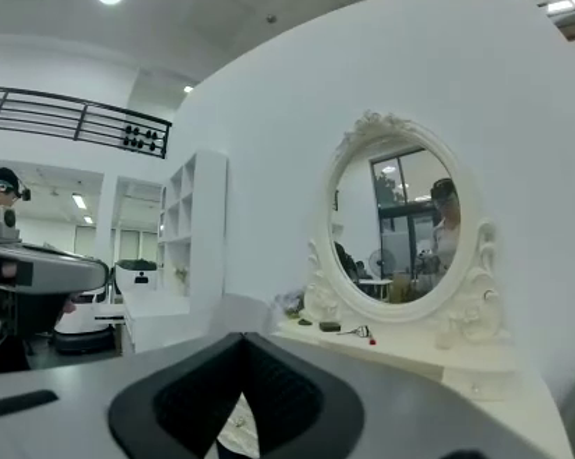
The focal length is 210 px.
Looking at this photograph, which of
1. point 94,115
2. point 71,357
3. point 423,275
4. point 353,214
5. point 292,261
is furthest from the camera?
point 94,115

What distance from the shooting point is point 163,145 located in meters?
3.196

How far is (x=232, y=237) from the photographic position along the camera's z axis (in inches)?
52.77

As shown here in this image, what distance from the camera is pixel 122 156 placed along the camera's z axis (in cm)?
266.6

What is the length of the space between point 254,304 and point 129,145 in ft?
11.801

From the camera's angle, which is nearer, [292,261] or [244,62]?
[292,261]

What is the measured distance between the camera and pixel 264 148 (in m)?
1.193

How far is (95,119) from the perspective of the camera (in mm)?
2388

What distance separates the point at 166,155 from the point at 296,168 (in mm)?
3208

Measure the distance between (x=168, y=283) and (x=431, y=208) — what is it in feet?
6.316

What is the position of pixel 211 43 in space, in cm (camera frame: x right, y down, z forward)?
(-150.0, -428.2, 370.8)

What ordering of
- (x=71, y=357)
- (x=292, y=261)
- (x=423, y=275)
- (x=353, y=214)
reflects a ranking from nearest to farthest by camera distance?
(x=423, y=275) < (x=353, y=214) < (x=292, y=261) < (x=71, y=357)

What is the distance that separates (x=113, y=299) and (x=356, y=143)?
7.739 feet

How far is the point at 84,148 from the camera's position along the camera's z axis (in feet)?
7.328

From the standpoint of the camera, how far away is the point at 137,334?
90.3 cm

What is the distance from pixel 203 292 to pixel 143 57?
16.744ft

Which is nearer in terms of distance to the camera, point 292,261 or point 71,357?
point 292,261

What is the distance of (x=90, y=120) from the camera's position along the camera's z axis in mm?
2314

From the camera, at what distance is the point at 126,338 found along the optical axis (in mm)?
1280

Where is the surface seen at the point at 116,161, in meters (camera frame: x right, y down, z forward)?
(-2.679, -1.150, 2.598)

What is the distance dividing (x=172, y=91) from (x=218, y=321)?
501.1 centimetres

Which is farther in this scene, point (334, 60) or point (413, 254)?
point (334, 60)

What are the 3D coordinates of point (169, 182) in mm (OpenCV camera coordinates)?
(-1105, -468, 1776)
